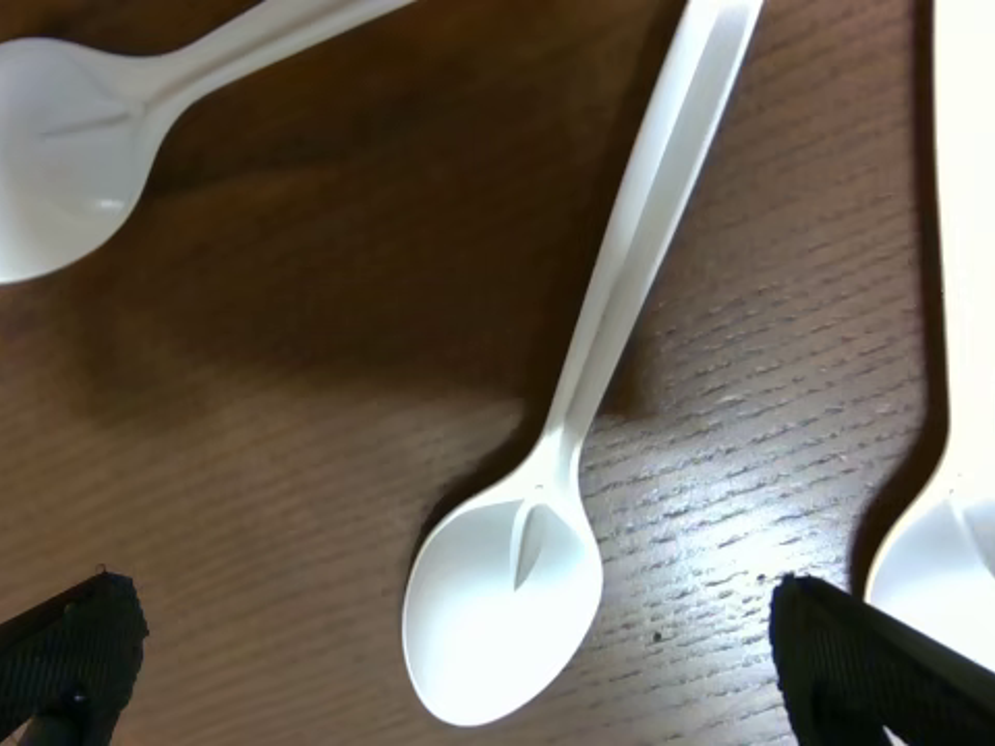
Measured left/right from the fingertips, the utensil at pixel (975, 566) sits 4 inches right.
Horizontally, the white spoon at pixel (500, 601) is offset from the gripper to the right.
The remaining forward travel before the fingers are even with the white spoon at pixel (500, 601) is 1 inch.
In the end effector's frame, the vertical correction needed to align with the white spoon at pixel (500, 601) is 1 inch down.
